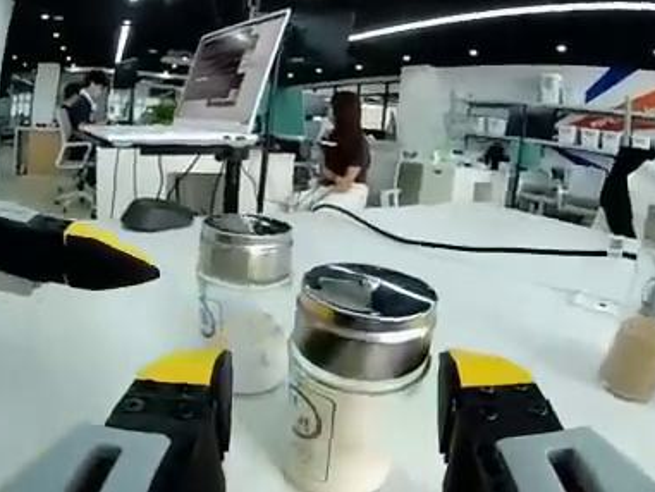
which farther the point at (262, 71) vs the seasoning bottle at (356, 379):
The point at (262, 71)
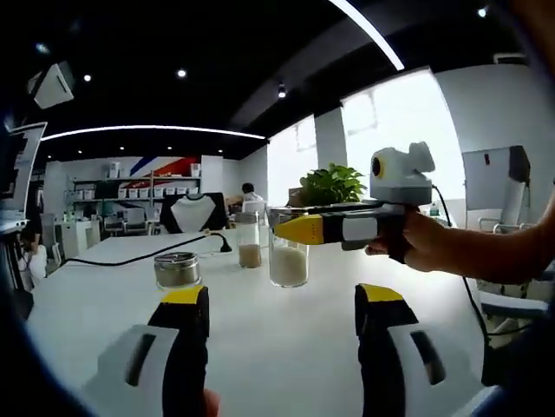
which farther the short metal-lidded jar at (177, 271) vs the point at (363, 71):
The point at (363, 71)
